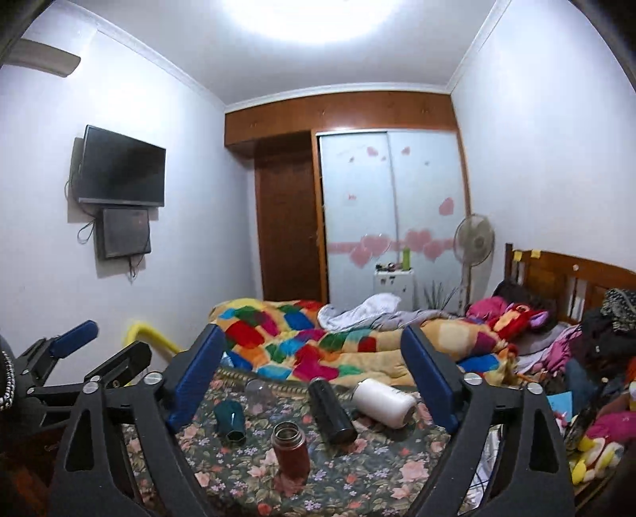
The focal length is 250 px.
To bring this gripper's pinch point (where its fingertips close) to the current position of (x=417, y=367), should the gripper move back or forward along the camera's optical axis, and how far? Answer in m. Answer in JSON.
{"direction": "back", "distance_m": 0.028}

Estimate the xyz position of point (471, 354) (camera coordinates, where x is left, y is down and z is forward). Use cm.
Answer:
(-59.4, 33.7, 71.7)

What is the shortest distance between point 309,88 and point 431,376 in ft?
9.05

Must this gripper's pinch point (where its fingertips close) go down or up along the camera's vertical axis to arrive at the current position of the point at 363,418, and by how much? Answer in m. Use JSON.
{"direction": "down", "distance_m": 0.319}

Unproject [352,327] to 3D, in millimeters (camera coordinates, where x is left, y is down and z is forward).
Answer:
(-198, 296, 1106)

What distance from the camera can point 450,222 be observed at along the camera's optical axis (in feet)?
6.88

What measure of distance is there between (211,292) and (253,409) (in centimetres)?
183.7

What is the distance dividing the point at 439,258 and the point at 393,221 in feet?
1.92

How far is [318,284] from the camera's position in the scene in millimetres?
3040

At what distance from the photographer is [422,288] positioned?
7.253 feet

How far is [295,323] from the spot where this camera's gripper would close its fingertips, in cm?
114.7

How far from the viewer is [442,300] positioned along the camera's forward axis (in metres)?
2.16

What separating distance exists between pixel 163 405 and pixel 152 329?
161.4 centimetres

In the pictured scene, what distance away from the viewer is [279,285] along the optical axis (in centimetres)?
315.2

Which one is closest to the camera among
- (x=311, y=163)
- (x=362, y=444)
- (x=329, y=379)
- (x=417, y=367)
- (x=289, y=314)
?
(x=417, y=367)

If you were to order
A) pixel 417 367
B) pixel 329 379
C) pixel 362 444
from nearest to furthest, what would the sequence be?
pixel 417 367 → pixel 362 444 → pixel 329 379

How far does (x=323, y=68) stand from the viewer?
173.5cm

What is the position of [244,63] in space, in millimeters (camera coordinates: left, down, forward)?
(562, -1708, 1526)

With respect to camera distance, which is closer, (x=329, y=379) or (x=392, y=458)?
(x=392, y=458)

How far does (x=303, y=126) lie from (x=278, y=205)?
1086 millimetres

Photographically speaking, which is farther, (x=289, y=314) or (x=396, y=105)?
(x=396, y=105)

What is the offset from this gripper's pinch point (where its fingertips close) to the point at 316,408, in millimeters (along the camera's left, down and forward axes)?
(-13, 293, 361)

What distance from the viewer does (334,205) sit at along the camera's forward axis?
7.615 ft

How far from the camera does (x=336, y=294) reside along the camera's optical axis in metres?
2.42

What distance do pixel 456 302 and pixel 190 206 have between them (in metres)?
2.57

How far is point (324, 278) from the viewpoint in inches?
94.60
